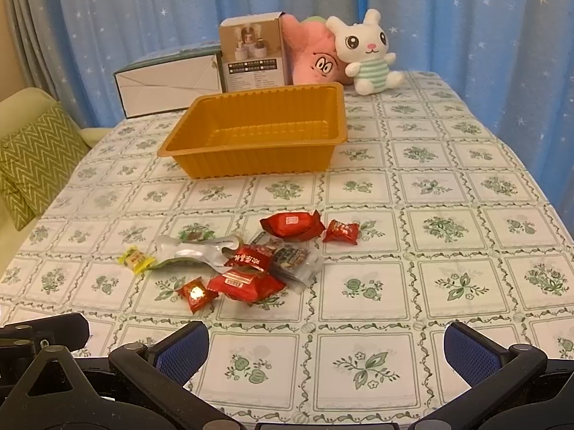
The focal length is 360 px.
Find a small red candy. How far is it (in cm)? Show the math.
Location: (339, 232)
Endpoints: (326, 230), (358, 235)
Span in the image = √((358 − 326)² + (235 − 230)²) = 32 px
Real span ≈ 3.6 cm
Depth = focal length × real span ÷ span in the image = 360 × 3.6 ÷ 32 = 40.5 cm
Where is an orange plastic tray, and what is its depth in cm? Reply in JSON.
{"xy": [288, 127], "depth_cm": 62.4}
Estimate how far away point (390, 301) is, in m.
0.342
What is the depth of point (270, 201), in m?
0.474
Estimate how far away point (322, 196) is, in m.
0.474
